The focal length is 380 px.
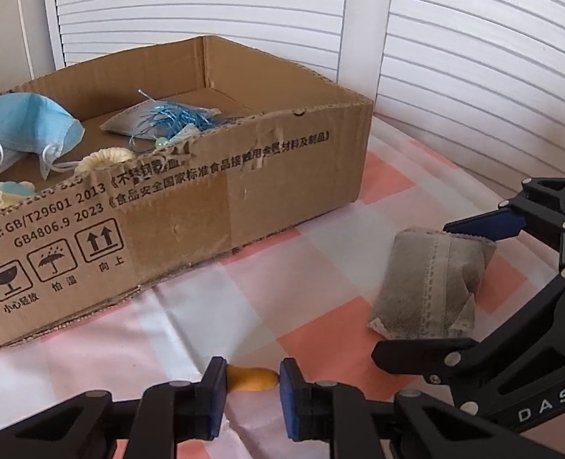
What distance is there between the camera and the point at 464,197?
28.8 centimetres

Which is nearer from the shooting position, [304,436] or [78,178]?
[304,436]

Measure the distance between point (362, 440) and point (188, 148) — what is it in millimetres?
137

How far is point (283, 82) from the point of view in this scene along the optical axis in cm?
28.7

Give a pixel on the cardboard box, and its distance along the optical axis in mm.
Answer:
(239, 188), 194 mm

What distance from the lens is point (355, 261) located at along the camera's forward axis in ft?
0.744

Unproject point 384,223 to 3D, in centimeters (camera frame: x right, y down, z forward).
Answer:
(6.9, -0.5, 25.4)

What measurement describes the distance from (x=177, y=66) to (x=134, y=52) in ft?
0.167

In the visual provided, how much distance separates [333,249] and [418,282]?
62mm

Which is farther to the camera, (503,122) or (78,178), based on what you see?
(503,122)

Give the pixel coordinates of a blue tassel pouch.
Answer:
(166, 121)

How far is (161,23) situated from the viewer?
0.579 m

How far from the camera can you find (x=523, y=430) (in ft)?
0.314

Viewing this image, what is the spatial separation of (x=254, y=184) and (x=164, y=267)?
6.5cm

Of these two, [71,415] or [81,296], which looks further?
[81,296]

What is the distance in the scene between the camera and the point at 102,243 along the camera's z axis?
16.4cm

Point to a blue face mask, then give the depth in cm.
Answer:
(17, 131), 25.8 cm

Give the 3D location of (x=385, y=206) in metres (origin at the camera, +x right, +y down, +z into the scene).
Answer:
(0.074, -0.017, 0.268)

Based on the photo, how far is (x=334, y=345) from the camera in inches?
7.19

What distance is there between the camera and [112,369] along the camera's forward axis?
6.39 inches
